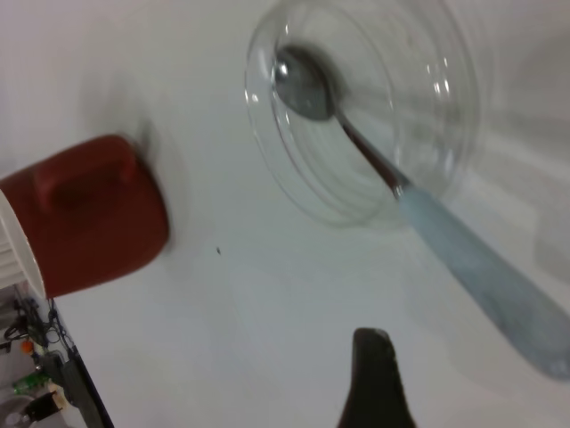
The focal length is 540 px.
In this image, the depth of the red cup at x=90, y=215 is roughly 33.6 cm.
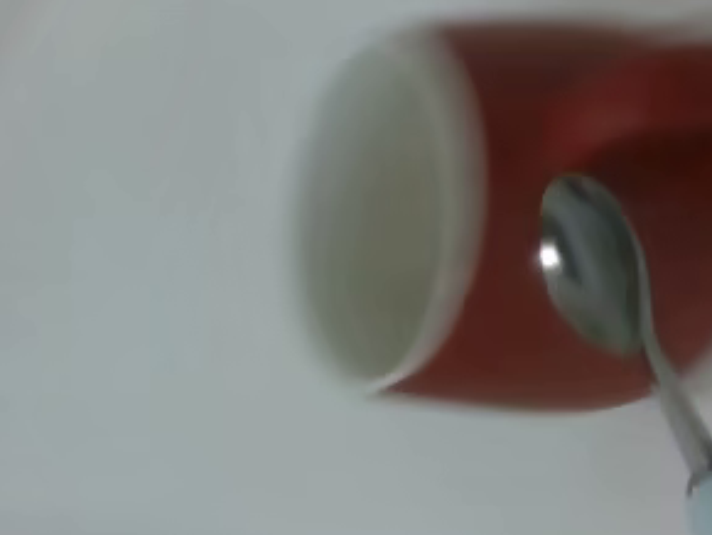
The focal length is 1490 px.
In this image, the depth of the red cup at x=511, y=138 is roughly 30.0 cm.
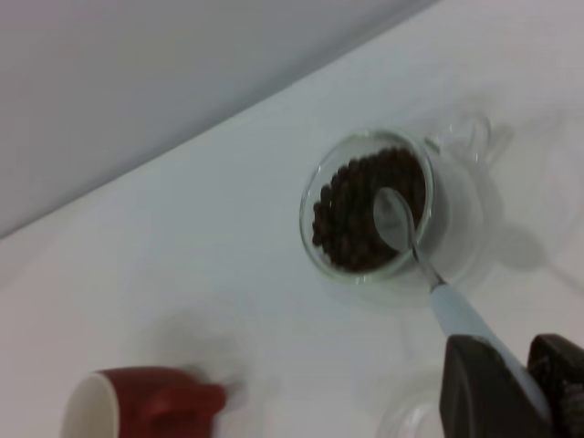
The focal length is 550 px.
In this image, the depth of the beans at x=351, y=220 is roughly 30.9 cm.
